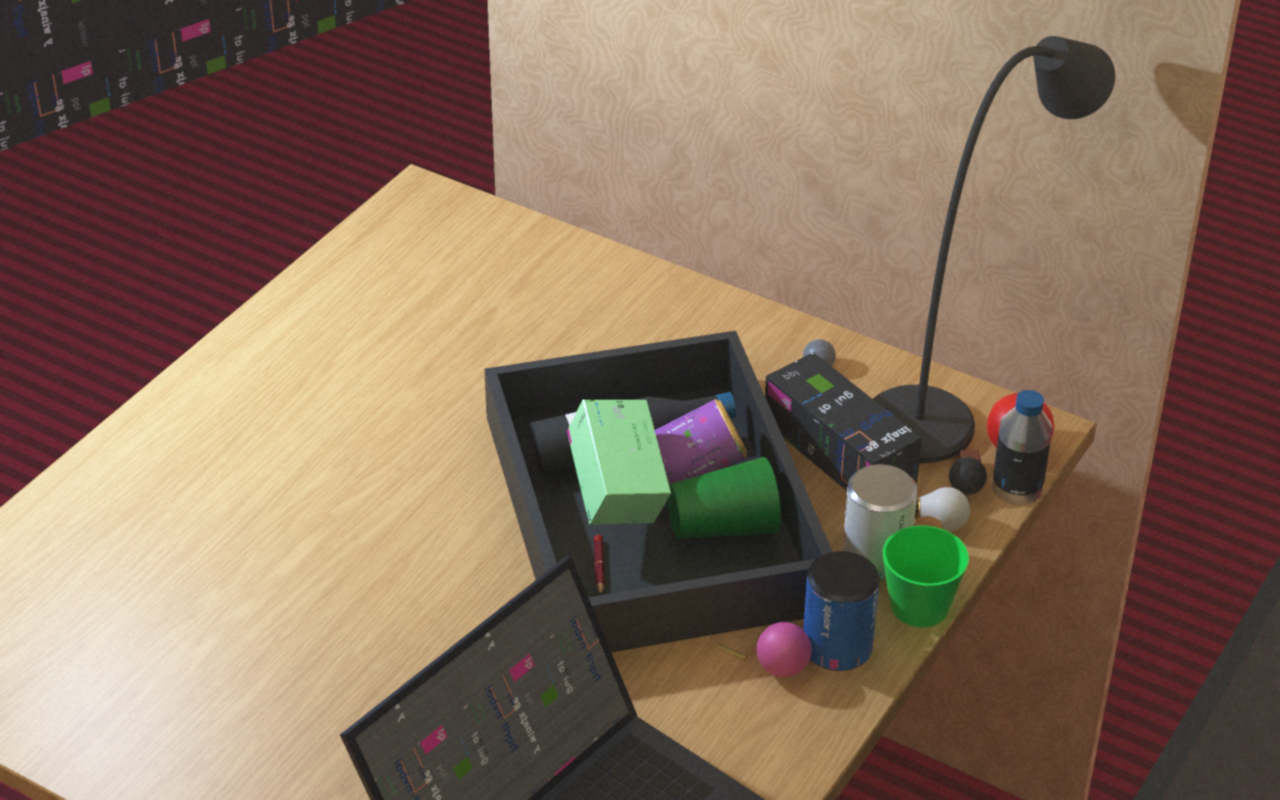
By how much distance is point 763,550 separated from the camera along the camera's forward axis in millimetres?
2684

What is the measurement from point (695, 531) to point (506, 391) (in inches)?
12.27

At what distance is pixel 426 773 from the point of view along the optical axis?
2.307 m

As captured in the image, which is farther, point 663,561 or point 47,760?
point 663,561

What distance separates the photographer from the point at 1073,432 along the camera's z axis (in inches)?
111.83

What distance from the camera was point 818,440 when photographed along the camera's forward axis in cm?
276.7

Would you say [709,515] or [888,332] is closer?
[709,515]

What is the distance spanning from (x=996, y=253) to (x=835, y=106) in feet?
0.897

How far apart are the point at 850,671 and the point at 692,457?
0.308 meters

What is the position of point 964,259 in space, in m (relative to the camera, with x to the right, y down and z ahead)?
(0.411, -0.178, 3.095)

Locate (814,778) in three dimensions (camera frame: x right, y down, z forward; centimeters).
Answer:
(17.4, 37.8, 244.1)

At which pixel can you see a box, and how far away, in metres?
(618, 461), 2.617 metres

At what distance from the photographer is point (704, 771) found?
2432 millimetres

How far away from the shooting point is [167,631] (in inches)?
101.97

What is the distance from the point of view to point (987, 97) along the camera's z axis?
8.523 ft

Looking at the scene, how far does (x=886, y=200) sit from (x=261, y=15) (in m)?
2.332

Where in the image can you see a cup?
(726, 502)

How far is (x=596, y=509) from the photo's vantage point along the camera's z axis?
2614 millimetres
